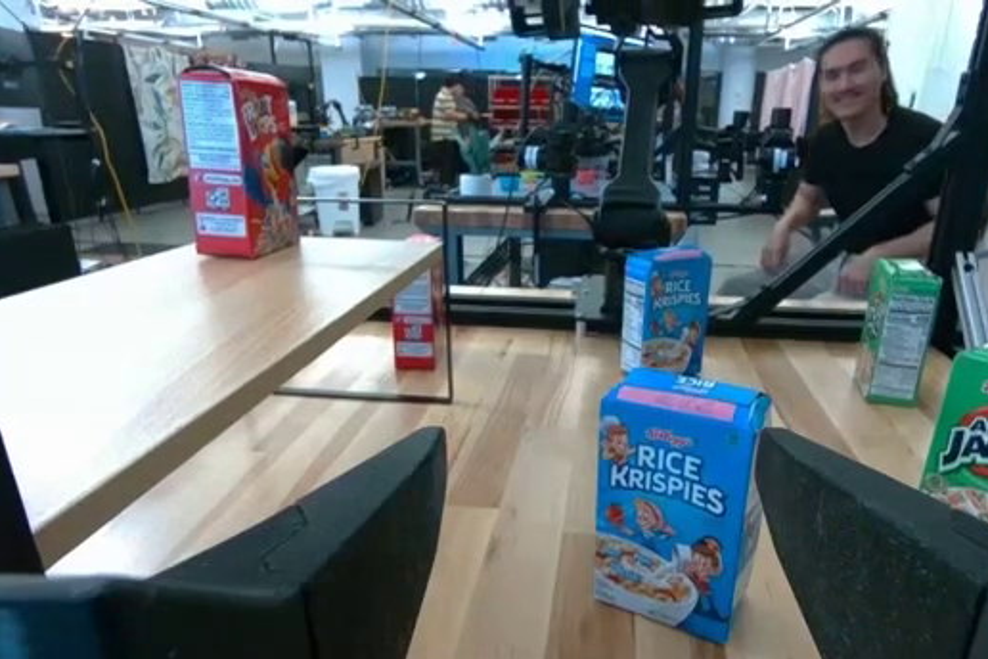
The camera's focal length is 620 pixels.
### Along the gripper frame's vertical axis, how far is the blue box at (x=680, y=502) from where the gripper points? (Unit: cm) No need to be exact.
down 11

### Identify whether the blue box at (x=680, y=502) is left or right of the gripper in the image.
right

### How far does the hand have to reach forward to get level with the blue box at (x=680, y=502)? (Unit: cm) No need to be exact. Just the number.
15

